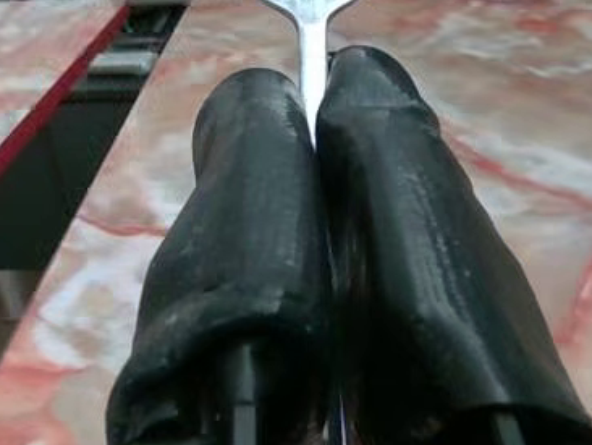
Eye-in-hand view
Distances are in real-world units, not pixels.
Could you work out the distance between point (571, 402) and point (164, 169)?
about 370 mm
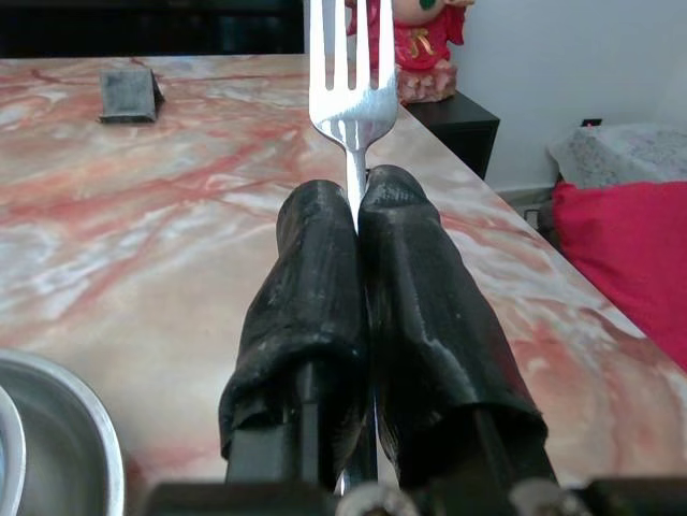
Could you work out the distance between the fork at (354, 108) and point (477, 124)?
about 1010 mm
